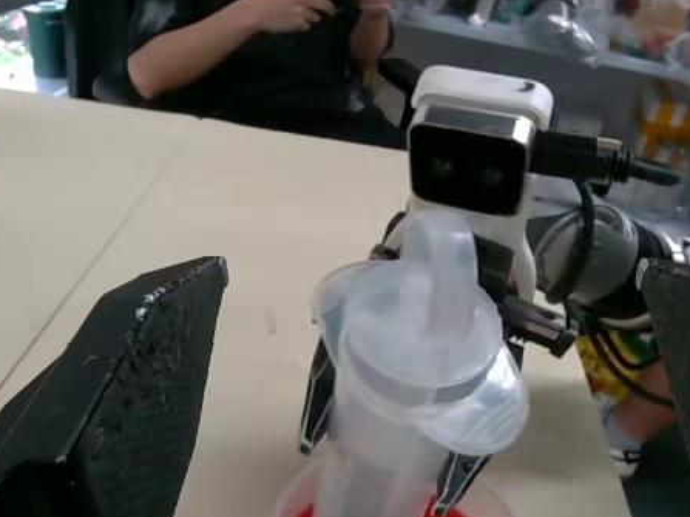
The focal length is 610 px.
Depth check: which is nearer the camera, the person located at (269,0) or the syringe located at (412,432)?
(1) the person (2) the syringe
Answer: (2) the syringe
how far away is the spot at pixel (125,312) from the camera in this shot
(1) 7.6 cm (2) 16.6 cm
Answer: (1) 7.6 cm
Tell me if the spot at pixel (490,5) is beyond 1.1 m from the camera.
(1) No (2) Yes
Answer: (2) Yes
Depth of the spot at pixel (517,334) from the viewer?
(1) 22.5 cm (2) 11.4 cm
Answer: (1) 22.5 cm
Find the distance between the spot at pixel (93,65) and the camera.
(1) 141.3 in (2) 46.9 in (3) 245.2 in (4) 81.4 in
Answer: (2) 46.9 in
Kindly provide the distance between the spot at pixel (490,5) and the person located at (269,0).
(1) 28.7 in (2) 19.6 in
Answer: (1) 28.7 in
